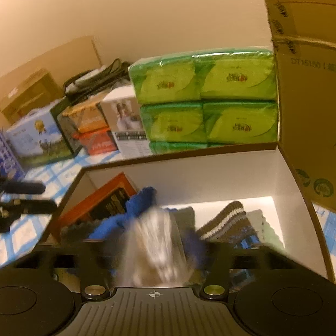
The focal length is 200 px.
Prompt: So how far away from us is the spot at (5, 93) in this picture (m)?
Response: 1.040 metres

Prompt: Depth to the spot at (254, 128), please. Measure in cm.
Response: 31.8 centimetres

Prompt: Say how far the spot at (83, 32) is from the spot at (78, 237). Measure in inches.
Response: 68.4 inches

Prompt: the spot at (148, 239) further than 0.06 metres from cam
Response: Yes

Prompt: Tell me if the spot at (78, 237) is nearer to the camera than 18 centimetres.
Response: No

